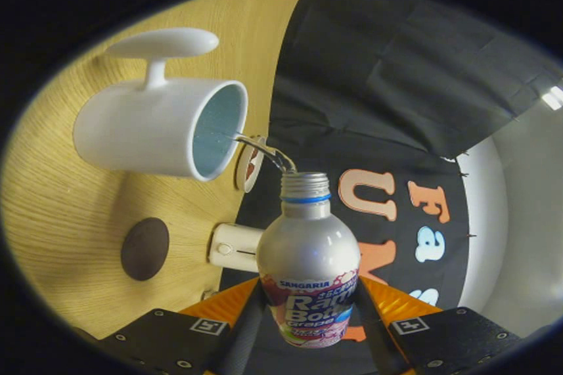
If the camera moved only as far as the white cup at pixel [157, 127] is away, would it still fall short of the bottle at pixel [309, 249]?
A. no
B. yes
B
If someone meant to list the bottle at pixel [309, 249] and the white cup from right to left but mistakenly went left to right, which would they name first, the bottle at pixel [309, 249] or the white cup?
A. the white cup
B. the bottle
A
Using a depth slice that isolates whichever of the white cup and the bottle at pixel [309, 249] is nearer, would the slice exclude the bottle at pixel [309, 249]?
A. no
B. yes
B
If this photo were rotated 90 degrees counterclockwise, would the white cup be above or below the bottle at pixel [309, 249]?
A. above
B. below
B
